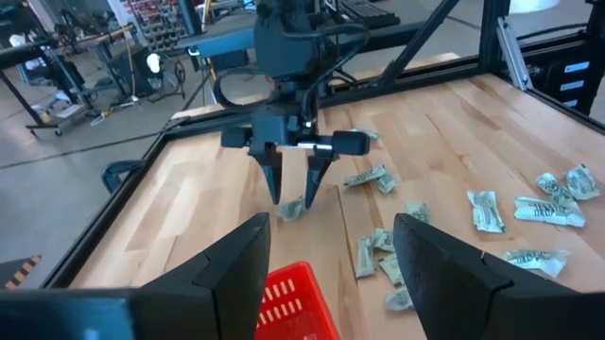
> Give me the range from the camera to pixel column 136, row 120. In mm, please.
around 3419 mm
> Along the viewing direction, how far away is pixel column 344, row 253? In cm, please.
around 33.9 cm
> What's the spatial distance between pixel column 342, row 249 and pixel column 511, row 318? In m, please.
around 0.296 m
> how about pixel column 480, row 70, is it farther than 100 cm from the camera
no
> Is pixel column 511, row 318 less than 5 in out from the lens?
yes
